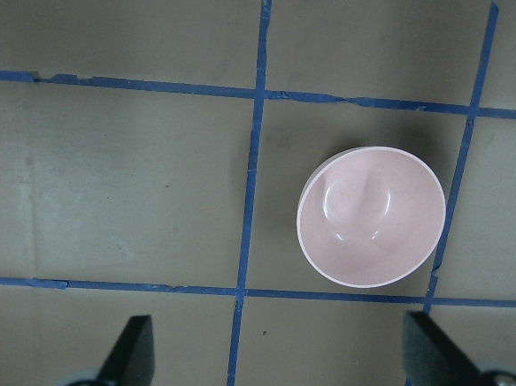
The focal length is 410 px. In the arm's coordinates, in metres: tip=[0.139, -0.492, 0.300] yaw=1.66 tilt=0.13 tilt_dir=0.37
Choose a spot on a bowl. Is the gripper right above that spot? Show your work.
Bowl: pixel (371, 209)
Going straight down, the gripper lands at: (246, 169)
Gap right in the image ≈ 0.143 m
Gap up in the image ≈ -0.051 m
Image right, in the arm's axes = (cos(yaw), sin(yaw)) = (cos(1.66), sin(1.66)) = (-0.089, 0.996)
Image up, in the arm's axes = (-sin(yaw), cos(yaw)) = (-0.996, -0.089)
Move = gap right * image right + gap up * image up = 0.143 * (-0.089, 0.996) + (-0.051) * (-0.996, -0.089) = (0.038, 0.147) m
New position = tip + move = (0.139, -0.492) + (0.038, 0.147) = (0.177, -0.345) m
Distance to move = sqrt(0.038^2 + 0.147^2) = 0.152 m
Lined up (within 0.02 m)? 0.152 >= 0.02, so no
